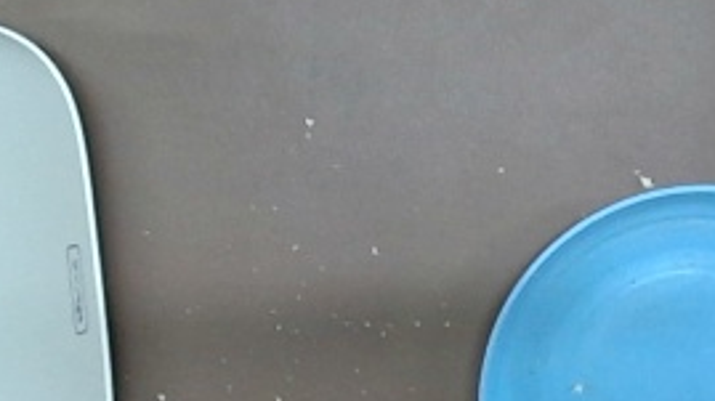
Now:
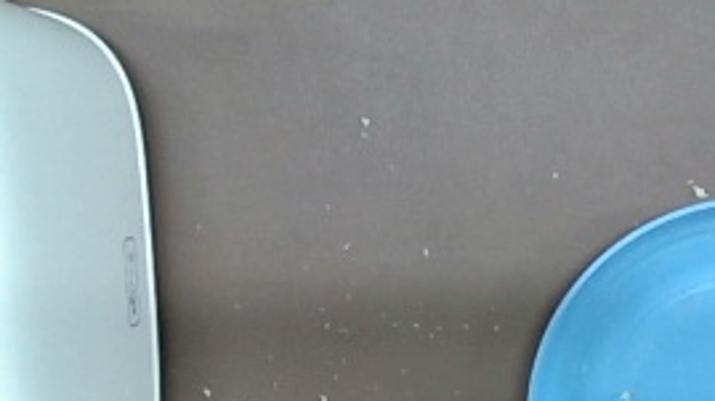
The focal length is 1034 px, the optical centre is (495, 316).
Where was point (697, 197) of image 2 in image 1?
[644, 187]
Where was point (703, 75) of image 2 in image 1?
[645, 65]
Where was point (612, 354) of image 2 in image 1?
[564, 347]
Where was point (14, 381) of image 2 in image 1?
out of view
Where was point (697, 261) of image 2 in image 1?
[646, 251]
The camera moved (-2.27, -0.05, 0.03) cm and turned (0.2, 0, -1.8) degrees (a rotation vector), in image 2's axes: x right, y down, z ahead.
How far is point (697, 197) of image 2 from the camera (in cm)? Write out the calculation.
Same point in image 1: (644, 187)
Lens distortion: small
Corrected for the turn = (644, 187) rotated by (-0.2, 0, 1.8) degrees = (648, 195)
Shift in x = 648 − 697 = -49 px
Pixels from centre = 648 − 495 = 153 px
Depth = (focal length × move right − pixels from centre × move ahead) ÷ shift = (1034 × (-2.27) − 153 × 0.03) ÷ (-49) = (-2347.18 − 4.59) ÷ (-49) = -2351.77 ÷ (-49) = 48.0 cm
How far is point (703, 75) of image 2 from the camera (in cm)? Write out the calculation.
Same point in image 1: (645, 65)
Lens distortion: small
Corrected for the turn = (645, 65) rotated by (-0.2, 0, 1.8) degrees = (653, 74)
Shift in x = 653 − 703 = -50 px
Pixels from centre = 653 − 495 = 158 px
Depth = (focal length × move right − pixels from centre × move ahead) ÷ shift = (1034 × (-2.27) − 158 × 0.03) ÷ (-50) = (-2347.18 − 4.74) ÷ (-50) = -2351.92 ÷ (-50) = 47.0 cm
